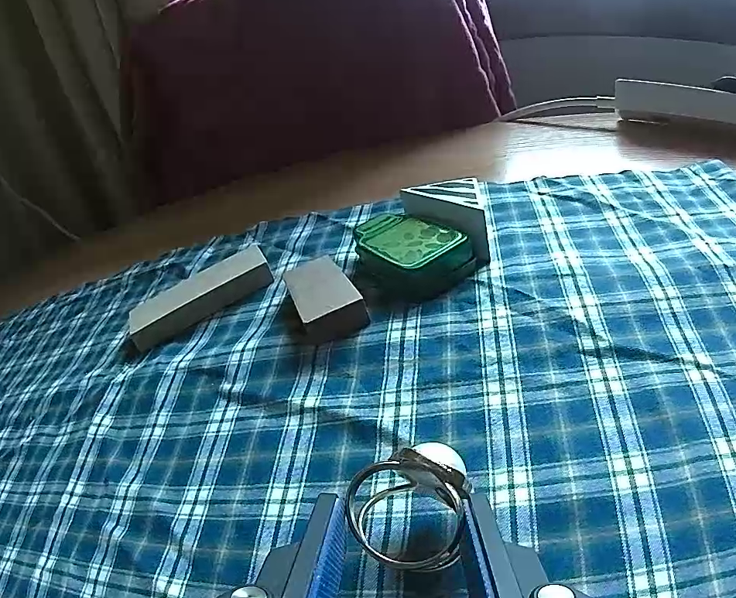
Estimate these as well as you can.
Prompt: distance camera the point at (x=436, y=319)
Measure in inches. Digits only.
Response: 8.3

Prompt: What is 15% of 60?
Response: It is 9.

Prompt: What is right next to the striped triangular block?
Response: A translucent green case is right next to the striped triangular block.

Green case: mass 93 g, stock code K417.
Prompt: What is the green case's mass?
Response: The green case's mass is 93 g.

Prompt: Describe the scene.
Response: A blue plaid cloth covers much of a wooden table, with two plain blocks, a translucent green case and a striped triangular block on it. In the foreground, a ring with a round white top is between the gripper's jaws. A dark reddish fabric and a white cable are visible in the background.

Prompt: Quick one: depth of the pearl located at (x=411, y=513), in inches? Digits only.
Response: 5.4

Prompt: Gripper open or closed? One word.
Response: Open

